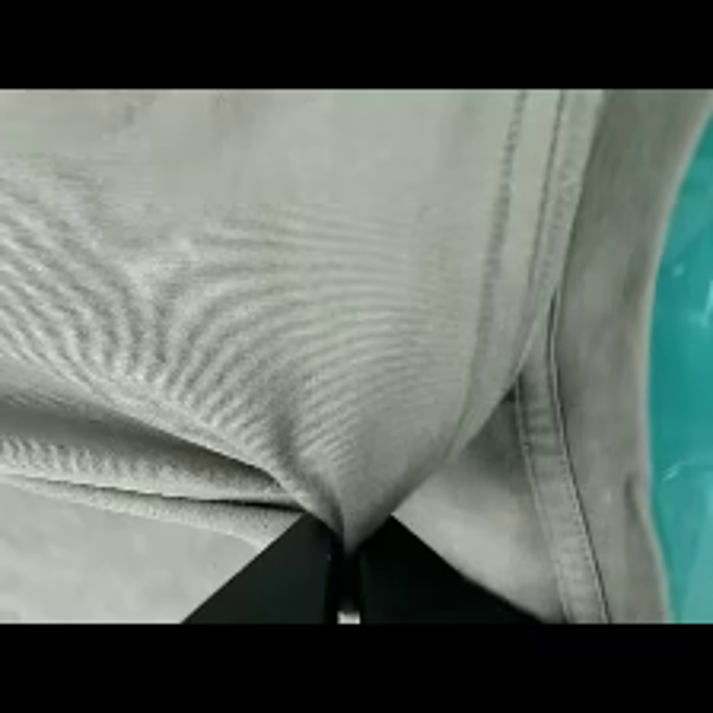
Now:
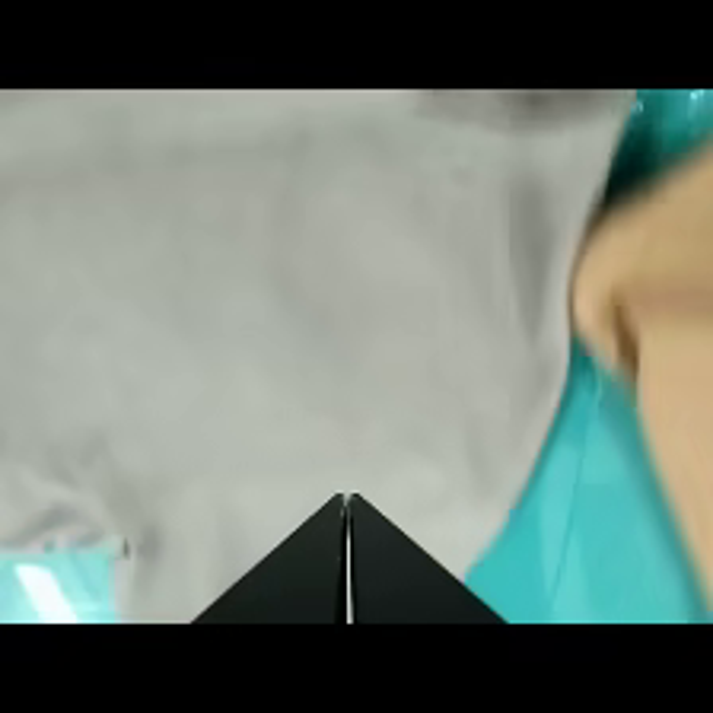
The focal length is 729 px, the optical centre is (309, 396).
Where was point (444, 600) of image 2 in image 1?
on the gripper
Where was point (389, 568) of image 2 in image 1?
on the gripper
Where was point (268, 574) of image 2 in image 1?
on the gripper
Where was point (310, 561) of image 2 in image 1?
on the gripper
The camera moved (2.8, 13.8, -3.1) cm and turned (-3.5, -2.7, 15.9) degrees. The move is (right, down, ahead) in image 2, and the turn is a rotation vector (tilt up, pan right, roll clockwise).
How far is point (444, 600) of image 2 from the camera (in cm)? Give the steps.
Same point in image 1: it moves with the camera, so can't triangulate
Estimated depth ≈ 13.5 cm
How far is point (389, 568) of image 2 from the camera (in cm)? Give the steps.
Same point in image 1: it moves with the camera, so can't triangulate
Estimated depth ≈ 14.9 cm
